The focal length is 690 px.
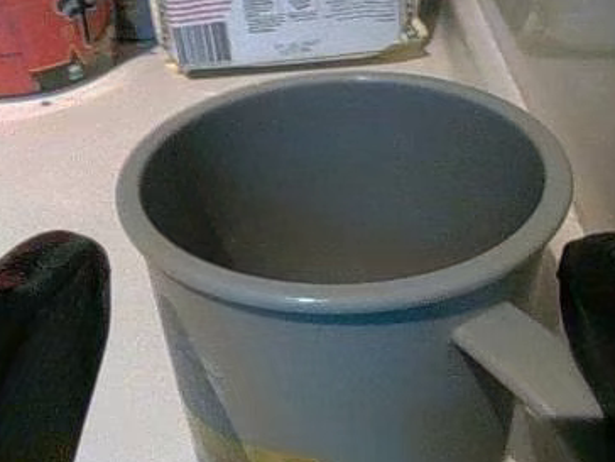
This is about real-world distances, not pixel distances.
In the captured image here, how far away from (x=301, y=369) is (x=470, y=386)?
0.03m

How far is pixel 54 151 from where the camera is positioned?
313mm

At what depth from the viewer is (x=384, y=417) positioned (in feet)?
0.37

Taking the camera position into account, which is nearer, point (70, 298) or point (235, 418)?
point (70, 298)

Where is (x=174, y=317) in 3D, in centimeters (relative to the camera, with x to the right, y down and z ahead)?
(-2.3, 1.5, 11.7)

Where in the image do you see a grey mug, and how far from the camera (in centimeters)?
(343, 319), 9.8 centimeters

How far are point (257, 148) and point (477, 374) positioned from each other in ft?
0.23

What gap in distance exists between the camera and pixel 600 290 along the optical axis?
3.59 inches

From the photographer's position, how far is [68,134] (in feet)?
1.07

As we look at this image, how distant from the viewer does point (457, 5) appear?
0.35m

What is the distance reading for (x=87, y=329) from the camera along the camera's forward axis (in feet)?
0.30

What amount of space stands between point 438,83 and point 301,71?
0.22 m

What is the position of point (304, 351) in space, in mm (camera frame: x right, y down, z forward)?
(0, 18, 104)

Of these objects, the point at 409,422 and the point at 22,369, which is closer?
the point at 22,369

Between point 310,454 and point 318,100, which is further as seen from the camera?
point 318,100

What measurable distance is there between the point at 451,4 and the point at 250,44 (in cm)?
10.7

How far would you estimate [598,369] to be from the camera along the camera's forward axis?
0.09 metres

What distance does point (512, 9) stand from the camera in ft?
0.87
